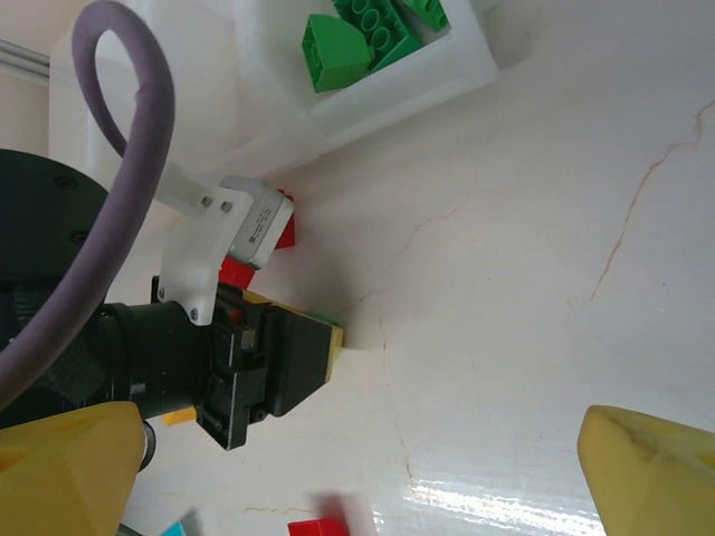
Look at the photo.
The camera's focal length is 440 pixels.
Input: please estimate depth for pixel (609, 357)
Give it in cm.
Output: 19.7
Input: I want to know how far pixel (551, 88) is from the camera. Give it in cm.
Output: 21.8
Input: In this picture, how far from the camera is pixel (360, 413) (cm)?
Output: 28.5
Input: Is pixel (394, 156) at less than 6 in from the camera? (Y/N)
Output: N.
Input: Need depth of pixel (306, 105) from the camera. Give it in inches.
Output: 10.1
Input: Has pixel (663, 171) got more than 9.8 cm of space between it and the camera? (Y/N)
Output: Y.
